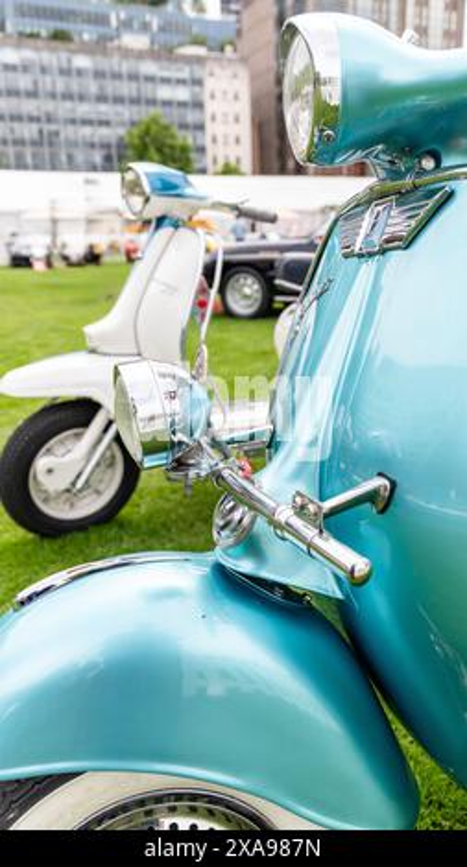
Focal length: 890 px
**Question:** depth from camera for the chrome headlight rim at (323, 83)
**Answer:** 82.5 cm from the camera.

